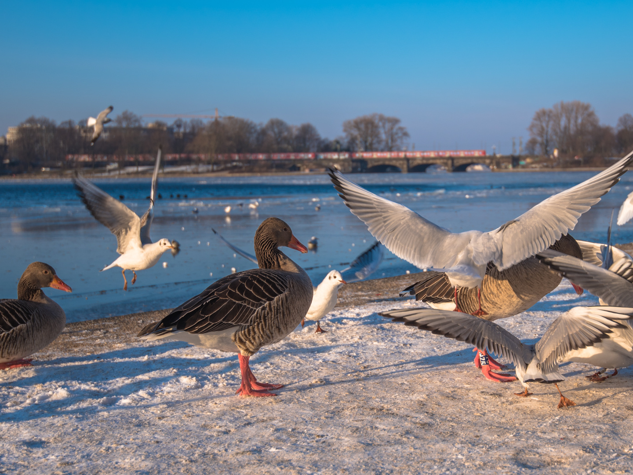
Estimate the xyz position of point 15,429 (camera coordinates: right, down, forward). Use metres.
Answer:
(-1.94, 1.24, 3.73)

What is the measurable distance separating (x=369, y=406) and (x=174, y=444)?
53.0 inches

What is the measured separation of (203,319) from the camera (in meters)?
4.17

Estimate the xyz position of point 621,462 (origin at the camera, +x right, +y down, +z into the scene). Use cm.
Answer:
(165, 122, 295)

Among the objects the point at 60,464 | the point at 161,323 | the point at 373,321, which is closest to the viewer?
the point at 60,464

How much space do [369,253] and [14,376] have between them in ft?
13.0

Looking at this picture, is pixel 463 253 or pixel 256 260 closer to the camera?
pixel 463 253

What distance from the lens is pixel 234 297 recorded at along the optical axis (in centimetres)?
429

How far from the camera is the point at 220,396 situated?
4325 millimetres

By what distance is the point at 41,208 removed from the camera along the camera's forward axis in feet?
106

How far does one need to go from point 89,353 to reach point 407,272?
21.7ft

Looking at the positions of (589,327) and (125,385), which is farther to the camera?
(125,385)

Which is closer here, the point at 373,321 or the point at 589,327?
the point at 589,327

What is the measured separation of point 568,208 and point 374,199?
1516 millimetres

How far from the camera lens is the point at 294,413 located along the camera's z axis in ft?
12.8

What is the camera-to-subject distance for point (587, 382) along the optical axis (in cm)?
439

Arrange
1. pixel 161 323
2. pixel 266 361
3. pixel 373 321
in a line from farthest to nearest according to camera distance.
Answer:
pixel 373 321 → pixel 266 361 → pixel 161 323

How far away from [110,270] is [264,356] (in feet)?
22.4

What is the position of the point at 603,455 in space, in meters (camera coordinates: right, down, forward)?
(1.61, 1.22, 3.05)

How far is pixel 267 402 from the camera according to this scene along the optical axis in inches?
164

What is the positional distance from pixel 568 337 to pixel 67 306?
698 cm

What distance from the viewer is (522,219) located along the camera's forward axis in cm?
408

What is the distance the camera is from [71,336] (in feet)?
20.9
